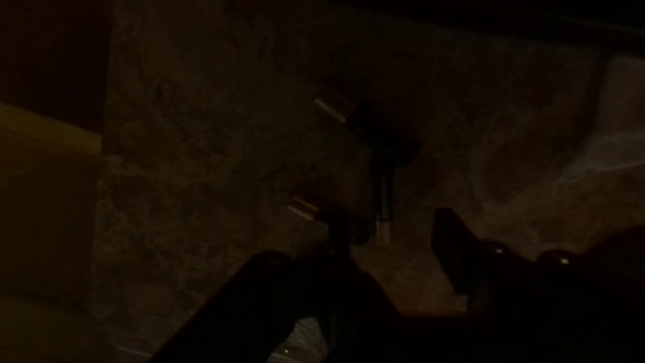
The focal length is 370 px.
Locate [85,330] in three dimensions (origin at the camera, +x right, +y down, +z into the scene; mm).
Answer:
(-260, 160, 403)

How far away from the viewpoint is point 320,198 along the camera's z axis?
178 millimetres

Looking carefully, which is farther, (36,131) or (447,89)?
(36,131)

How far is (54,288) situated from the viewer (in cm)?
43.7

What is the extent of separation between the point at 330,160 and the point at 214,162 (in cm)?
5.4

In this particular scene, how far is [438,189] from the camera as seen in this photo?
0.567 ft

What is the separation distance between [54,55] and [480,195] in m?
0.803

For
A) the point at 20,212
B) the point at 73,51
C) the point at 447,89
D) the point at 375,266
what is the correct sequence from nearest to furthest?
1. the point at 447,89
2. the point at 375,266
3. the point at 20,212
4. the point at 73,51

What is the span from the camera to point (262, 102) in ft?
0.515

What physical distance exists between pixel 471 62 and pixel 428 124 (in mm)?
29

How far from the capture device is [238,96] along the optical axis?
0.512 ft

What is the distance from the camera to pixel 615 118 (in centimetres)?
14.6

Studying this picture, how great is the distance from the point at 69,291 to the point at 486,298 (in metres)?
0.495

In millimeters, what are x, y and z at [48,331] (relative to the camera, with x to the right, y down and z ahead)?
(-288, 154, 387)

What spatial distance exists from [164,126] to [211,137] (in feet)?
0.070

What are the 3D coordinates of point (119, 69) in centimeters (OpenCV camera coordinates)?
(-8.5, -4.7, 15.3)

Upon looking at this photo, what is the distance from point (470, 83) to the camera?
5.92 inches

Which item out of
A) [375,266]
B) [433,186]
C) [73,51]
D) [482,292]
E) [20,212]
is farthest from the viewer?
[73,51]

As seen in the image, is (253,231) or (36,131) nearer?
(253,231)

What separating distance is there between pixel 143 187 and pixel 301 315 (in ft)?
0.352

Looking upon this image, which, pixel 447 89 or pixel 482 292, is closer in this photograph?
pixel 482 292

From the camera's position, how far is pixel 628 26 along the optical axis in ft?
0.308

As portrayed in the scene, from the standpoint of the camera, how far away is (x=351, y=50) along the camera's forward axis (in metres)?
0.146
